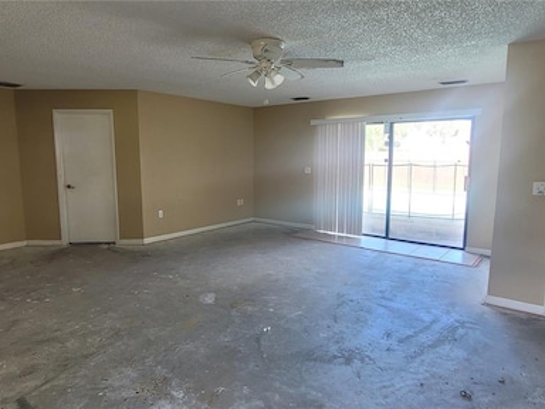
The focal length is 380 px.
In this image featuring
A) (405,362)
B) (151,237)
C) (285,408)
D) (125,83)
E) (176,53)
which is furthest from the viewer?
(151,237)

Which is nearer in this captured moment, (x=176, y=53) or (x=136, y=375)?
(x=136, y=375)

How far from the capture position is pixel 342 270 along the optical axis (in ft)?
14.3

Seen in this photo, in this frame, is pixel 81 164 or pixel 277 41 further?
pixel 81 164

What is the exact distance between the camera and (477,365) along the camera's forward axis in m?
2.45

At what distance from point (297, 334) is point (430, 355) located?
89 centimetres

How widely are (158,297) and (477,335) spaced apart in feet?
8.61

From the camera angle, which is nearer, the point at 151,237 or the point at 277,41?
the point at 277,41

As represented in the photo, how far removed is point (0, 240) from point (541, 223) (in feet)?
20.1

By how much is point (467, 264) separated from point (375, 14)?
129 inches

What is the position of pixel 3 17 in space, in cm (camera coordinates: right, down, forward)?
(-174, -120, 240)

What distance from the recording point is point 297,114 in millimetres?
6628

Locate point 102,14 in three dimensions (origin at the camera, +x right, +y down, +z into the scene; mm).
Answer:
(-1088, -1211, 2409)

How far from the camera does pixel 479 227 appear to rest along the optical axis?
16.7 ft

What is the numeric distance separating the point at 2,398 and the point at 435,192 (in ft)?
25.5

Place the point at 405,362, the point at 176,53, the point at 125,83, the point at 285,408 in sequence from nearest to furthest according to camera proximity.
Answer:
the point at 285,408 → the point at 405,362 → the point at 176,53 → the point at 125,83

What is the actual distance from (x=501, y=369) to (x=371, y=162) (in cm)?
445

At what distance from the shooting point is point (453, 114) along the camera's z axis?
5094mm

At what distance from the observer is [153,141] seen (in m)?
5.53

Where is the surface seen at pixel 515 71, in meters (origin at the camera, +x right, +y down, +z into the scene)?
(1.92, -1.05, 3.13)

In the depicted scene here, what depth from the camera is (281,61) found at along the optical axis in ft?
9.98

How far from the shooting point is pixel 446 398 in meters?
2.13

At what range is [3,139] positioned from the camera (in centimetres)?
495
